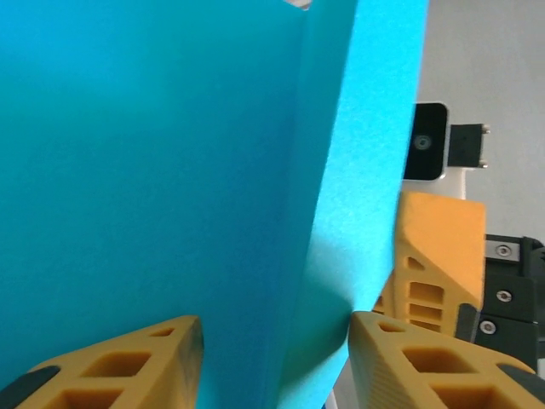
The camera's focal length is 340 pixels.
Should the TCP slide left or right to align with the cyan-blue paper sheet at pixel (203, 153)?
Left
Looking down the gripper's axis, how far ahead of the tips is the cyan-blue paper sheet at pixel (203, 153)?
2 cm
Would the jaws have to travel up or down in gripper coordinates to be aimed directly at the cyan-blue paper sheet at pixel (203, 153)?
Up
